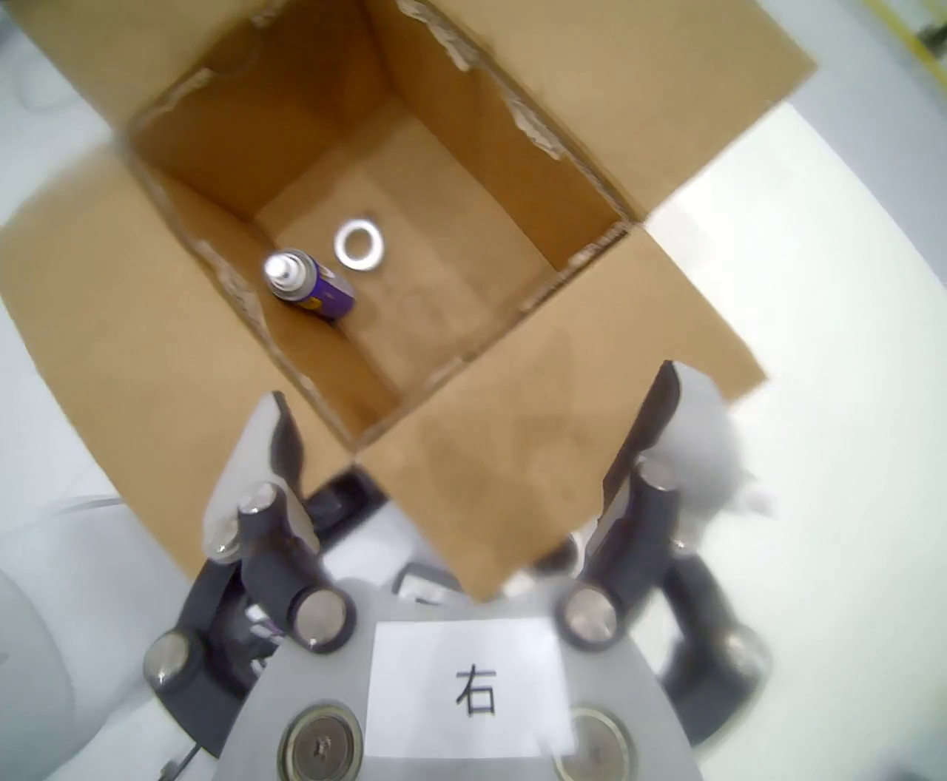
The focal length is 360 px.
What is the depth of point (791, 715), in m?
0.338
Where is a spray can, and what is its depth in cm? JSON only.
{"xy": [294, 275], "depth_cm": 28.7}
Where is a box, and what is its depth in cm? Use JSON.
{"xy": [507, 142], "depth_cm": 26.5}
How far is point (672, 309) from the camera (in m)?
0.201
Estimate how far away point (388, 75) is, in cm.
35.0
